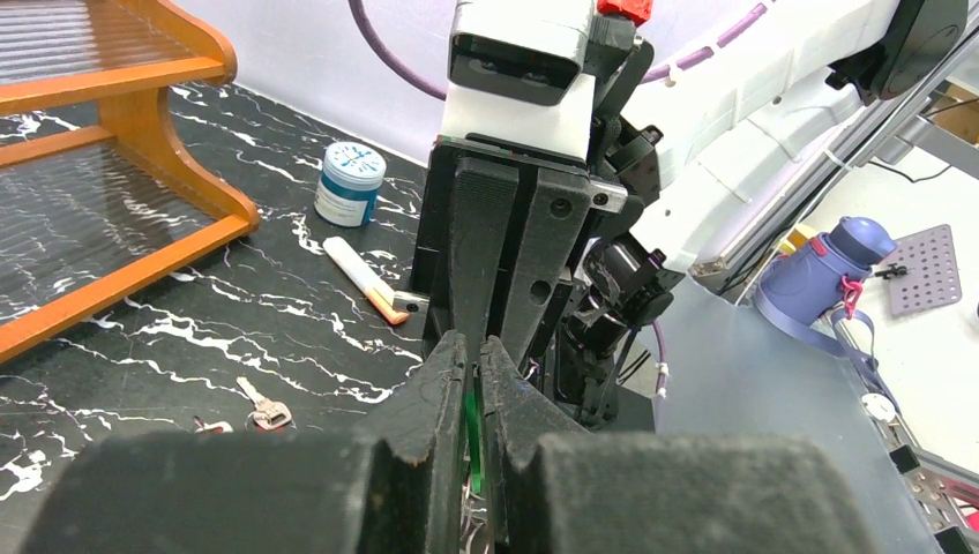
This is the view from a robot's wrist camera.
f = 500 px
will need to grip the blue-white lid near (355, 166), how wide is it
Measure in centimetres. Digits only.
6.2
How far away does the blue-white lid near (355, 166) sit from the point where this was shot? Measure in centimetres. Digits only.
51.9
